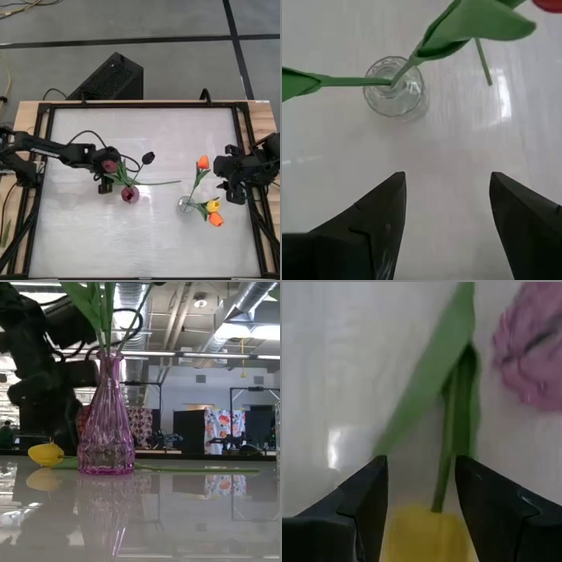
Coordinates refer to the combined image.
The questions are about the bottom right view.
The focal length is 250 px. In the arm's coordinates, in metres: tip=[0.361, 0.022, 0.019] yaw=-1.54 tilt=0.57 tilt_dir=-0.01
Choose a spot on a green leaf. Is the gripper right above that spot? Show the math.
Green leaf: at (431, 367)
Going straight down, the gripper lands at: (418, 470)
Gap right in the image ~ 0.008 m
Gap up in the image ~ 0.051 m
Image right, in the arm's axes = (cos(yaw), sin(yaw)) = (cos(-1.54), sin(-1.54)) = (0.031, -1.000)
Image up, in the arm's axes = (-sin(yaw), cos(yaw)) = (1.000, 0.031)
Move = gap right * image right + gap up * image up = 0.008 * (0.031, -1.000) + 0.051 * (1.000, 0.031) = (0.051, -0.006) m
New position = tip + move = (0.361, 0.022) + (0.051, -0.006) = (0.412, 0.016) m
Length of the move = sqrt(0.051**2 + (-0.006)**2) = 0.051 m
Lined up (within 0.02 m)? 0.051 >= 0.02, so no
